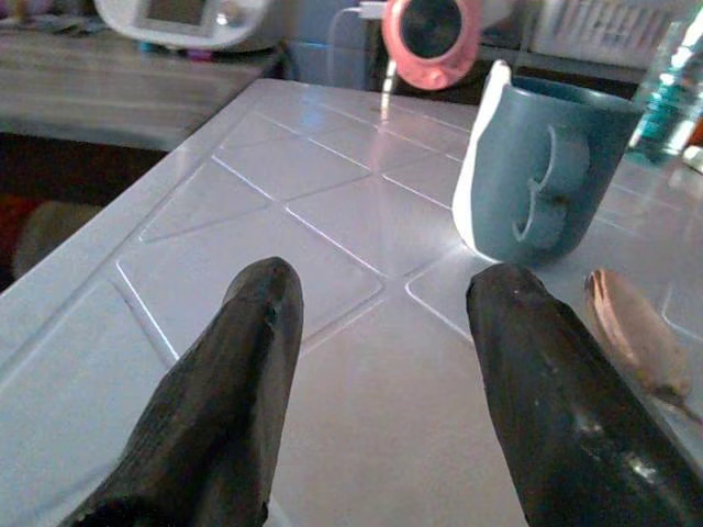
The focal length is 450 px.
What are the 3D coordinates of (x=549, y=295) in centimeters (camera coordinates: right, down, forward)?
(3.6, 0.7, 8.1)

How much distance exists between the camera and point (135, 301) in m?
0.174

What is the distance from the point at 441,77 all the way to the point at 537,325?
24.84 inches

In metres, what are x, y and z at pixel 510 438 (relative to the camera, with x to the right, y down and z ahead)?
(0.028, 0.032, 0.078)

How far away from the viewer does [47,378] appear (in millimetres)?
138

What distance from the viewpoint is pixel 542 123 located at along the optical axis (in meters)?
0.207

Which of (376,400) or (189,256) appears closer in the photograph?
(376,400)

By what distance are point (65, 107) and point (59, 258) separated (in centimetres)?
30.9

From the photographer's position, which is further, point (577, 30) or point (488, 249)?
point (577, 30)

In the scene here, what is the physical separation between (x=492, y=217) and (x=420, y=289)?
60 mm

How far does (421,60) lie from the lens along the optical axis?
62.6cm

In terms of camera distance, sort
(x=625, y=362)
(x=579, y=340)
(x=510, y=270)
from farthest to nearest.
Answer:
(x=625, y=362)
(x=510, y=270)
(x=579, y=340)

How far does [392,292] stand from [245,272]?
0.125m

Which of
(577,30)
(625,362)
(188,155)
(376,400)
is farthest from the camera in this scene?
(577,30)

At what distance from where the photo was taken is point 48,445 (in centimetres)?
11.8

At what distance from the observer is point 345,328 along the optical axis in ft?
0.586

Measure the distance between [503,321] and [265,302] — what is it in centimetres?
4.2

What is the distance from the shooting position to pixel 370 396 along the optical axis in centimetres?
14.6

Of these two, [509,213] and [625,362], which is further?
[509,213]

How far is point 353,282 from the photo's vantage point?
0.210 m

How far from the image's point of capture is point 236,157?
34.1 cm

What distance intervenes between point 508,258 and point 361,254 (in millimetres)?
79

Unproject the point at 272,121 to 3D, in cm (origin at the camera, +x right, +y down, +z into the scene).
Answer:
(-7.9, -13.6, 44.6)
